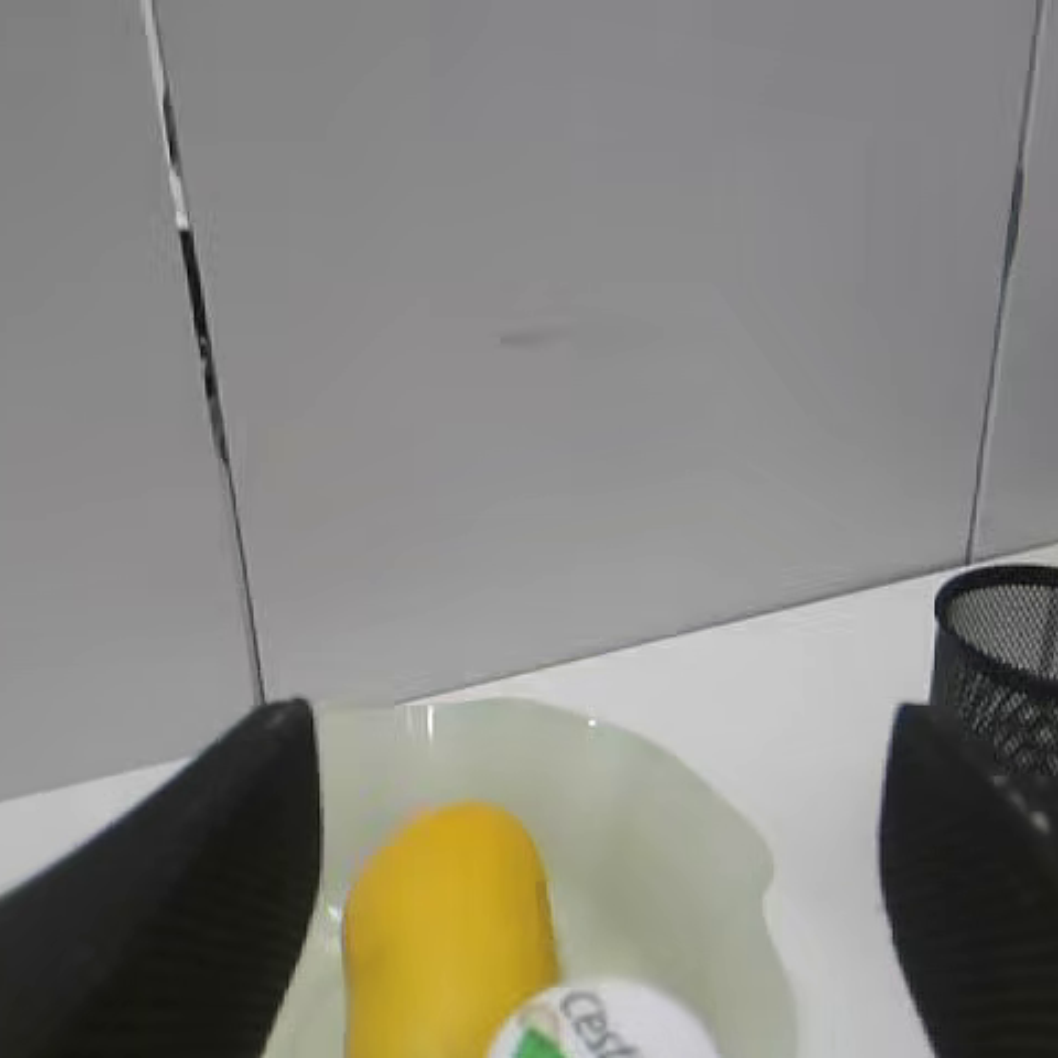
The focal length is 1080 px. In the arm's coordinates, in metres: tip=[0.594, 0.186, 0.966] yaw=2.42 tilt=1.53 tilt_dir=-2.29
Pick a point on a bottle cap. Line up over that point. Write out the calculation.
Bottle cap: at (605, 1028)
Going straight down, the gripper lands at: (587, 1044)
Error right in the picture ≈ 0.002 m
Error up in the picture ≈ 0.003 m
Picture right, in the arm's axes = (cos(yaw), sin(yaw)) = (cos(2.42), sin(2.42)) = (-0.751, 0.661)
Picture up, in the arm's axes = (-sin(yaw), cos(yaw)) = (-0.661, -0.751)
Move = error right × picture right + error up × picture up = 0.002 × (-0.751, 0.661) + 0.003 × (-0.661, -0.751) = (-0.003, -0.001) m
Goal = tip + move = (0.594, 0.186) + (-0.003, -0.001) = (0.591, 0.185) m
Length of the move = √((-0.003)² + (-0.001)²) = 0.003 m
Lined up already (within 0.02 m)? 0.003 < 0.02, so yes
